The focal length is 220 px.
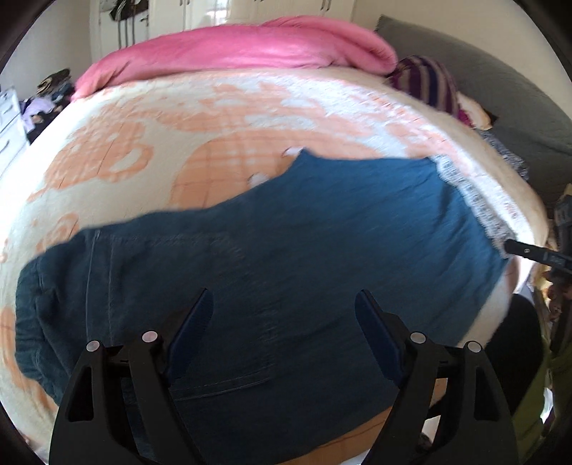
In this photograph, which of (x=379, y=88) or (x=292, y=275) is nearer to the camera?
(x=292, y=275)

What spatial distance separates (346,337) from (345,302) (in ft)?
0.078

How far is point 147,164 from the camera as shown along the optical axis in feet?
0.687

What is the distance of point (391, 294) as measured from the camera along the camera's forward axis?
14.6 cm

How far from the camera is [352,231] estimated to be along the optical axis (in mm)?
175

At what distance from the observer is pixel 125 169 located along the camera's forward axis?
201mm

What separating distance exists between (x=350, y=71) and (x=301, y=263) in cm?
116.1

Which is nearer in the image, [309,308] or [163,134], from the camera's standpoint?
[309,308]

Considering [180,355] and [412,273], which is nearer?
[180,355]

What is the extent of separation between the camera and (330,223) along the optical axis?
0.580 feet

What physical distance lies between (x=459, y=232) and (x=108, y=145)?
0.489 m

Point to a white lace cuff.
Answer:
(476, 200)

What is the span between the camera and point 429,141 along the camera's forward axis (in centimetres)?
36.5

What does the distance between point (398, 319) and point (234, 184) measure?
0.593ft

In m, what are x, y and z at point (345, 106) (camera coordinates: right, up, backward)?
(0.130, 0.273, -0.395)

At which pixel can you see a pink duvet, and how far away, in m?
(232, 54), 0.542 m

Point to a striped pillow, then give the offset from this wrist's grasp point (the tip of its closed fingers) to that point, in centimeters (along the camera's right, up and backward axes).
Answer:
(425, 82), offset (69.6, 78.1, -57.4)

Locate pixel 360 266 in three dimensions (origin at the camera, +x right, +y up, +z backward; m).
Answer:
(0.058, -0.024, -0.157)

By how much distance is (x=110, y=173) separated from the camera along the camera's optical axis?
0.640 feet

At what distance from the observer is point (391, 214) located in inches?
7.73
